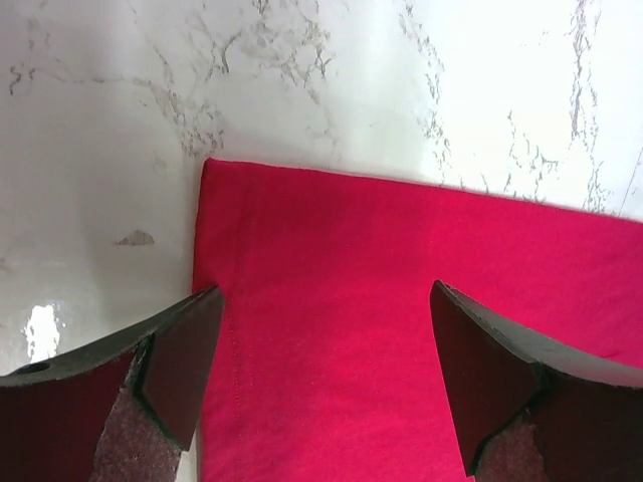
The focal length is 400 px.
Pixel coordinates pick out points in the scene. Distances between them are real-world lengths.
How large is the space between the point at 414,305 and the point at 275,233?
0.284ft

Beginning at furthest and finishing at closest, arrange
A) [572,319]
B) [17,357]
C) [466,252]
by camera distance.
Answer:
[572,319], [466,252], [17,357]

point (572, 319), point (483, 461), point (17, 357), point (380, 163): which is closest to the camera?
point (483, 461)

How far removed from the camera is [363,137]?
160 mm

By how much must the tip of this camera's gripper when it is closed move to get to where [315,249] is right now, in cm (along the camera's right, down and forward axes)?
(-0.3, -1.6, 1.5)

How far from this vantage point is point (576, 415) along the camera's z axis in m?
0.060

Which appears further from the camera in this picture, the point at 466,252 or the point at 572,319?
the point at 572,319

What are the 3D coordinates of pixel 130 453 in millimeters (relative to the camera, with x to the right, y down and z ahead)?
(-42, 44, 82)

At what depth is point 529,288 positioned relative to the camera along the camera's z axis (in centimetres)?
23.9

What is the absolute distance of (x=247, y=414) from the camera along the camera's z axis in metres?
0.175

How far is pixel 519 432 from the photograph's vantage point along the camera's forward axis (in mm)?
78

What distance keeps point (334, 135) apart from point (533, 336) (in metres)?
0.100

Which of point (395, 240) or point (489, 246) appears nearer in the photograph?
point (395, 240)

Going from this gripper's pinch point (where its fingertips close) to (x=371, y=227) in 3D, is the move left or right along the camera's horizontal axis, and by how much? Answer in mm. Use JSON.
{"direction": "right", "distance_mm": 21}

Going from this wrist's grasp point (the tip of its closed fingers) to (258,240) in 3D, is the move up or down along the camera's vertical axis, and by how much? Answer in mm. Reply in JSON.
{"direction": "up", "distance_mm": 19}

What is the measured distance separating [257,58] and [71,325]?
0.111 m

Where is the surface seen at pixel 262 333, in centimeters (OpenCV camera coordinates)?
(-2.7, 3.8, 16.6)

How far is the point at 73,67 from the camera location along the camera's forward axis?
0.368ft

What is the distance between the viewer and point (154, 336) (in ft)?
0.307

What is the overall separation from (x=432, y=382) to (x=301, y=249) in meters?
0.122

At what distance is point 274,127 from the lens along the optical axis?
14.3cm

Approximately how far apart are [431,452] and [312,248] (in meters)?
0.168

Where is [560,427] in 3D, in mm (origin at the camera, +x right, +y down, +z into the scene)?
(39, 31, 65)

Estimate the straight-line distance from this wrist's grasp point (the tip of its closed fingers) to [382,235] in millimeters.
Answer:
45

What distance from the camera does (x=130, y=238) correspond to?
5.23 inches

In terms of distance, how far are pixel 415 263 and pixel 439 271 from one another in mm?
18
